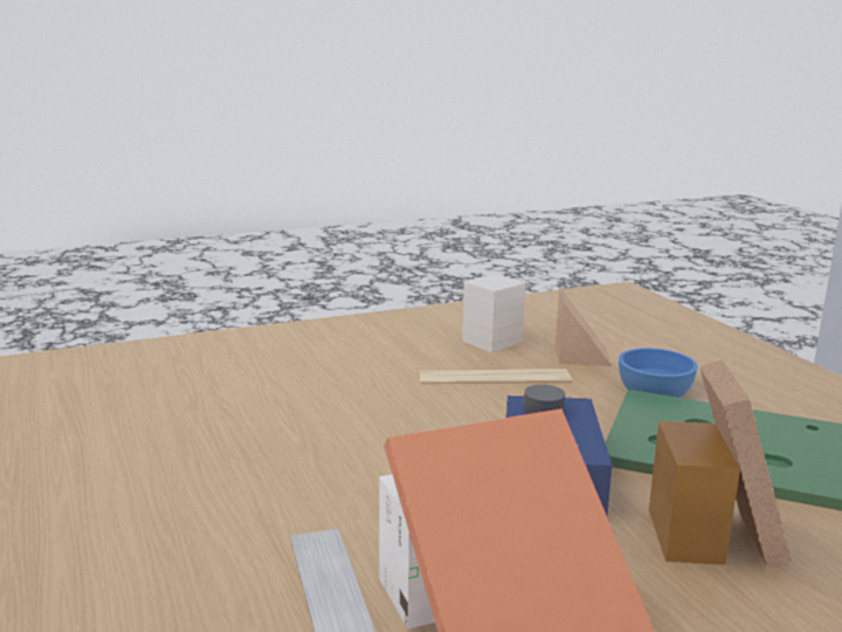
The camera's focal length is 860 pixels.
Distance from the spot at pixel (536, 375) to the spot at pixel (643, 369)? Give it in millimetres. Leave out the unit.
116

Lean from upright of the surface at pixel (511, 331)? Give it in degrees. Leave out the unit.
0

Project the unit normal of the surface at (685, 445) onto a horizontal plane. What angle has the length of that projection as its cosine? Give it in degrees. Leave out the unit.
90

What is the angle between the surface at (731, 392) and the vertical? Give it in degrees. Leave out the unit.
70

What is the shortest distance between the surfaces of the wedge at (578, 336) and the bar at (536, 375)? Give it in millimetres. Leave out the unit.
22

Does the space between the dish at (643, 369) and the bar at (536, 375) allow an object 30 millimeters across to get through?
yes

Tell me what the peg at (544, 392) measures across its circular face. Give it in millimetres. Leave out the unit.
34

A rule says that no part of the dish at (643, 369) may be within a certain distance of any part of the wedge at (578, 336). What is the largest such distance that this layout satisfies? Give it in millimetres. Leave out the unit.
28

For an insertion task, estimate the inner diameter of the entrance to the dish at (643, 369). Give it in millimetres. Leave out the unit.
71

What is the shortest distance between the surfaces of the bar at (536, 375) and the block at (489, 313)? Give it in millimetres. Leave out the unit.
56

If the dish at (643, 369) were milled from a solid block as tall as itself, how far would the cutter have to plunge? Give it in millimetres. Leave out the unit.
21

